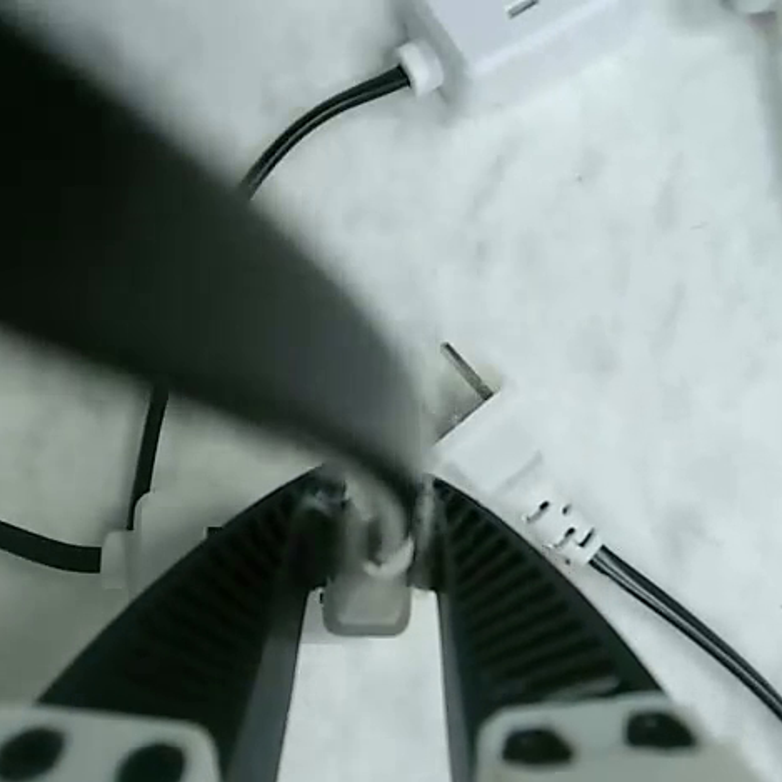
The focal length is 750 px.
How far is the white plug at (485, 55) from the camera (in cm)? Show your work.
Actual size ~ 4.7 cm
Opposite edges: (399, 55), (604, 55)
Size in pixels = 604 - 399 = 205 px
Depth = focal length * actual size / size in pixels = 750 * 4.7 / 205 = 17.2 cm
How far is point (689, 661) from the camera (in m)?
0.15
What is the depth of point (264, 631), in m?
0.10
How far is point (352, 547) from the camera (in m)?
0.12
